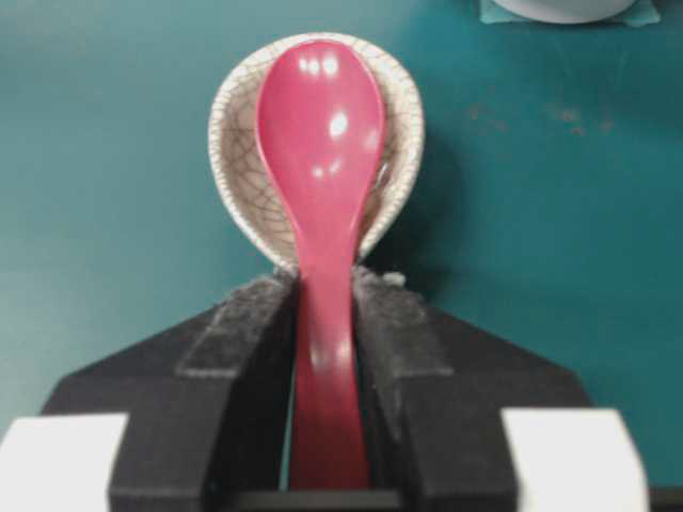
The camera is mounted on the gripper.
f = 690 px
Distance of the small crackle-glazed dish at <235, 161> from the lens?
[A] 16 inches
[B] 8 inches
B

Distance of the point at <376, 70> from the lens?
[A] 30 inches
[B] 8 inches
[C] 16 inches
B

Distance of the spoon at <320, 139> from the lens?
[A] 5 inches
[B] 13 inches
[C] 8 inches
C

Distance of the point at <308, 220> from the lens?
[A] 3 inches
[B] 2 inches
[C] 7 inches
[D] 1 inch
C

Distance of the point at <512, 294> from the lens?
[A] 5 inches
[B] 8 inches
B

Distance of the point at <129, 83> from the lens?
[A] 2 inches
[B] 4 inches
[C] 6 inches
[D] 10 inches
D

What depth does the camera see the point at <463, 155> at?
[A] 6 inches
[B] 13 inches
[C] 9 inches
C

